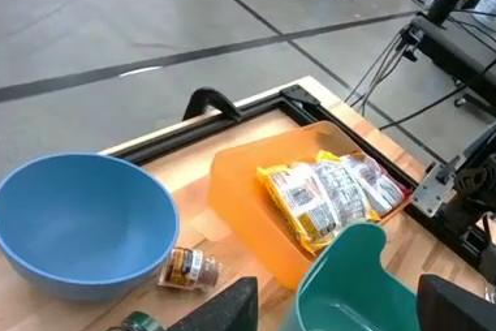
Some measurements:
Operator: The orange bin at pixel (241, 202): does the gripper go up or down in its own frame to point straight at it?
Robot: down
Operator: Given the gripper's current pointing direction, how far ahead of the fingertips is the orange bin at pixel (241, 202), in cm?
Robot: 37.5
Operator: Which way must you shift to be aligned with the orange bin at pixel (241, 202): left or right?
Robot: left
